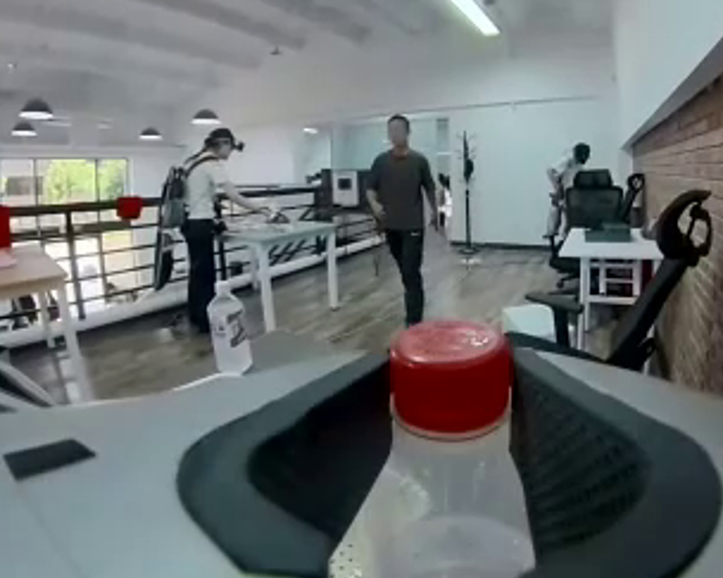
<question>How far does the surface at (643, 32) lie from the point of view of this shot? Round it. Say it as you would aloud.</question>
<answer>four feet</answer>
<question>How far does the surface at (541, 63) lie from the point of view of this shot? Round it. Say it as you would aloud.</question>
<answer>twelve feet</answer>
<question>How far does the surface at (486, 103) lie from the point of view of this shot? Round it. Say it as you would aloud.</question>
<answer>fourteen feet</answer>
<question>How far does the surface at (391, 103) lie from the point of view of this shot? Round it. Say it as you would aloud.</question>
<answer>seventeen feet</answer>
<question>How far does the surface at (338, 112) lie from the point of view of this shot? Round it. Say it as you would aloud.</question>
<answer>nineteen feet</answer>
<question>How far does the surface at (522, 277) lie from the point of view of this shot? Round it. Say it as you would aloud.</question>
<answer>twelve feet</answer>
